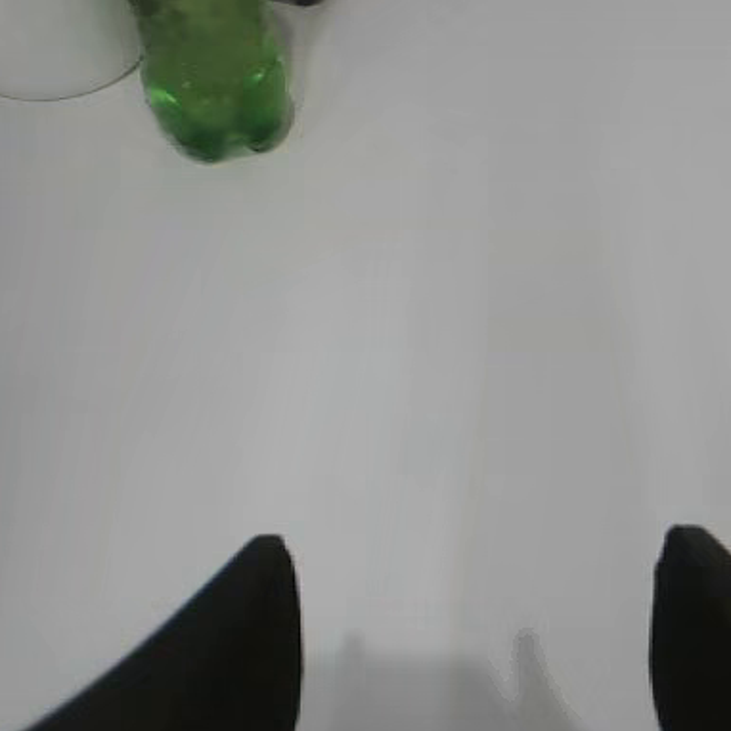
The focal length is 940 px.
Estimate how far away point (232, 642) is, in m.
0.10
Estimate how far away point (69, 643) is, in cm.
28.3
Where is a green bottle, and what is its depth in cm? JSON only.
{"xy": [213, 66], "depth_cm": 37.1}
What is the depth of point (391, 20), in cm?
46.7
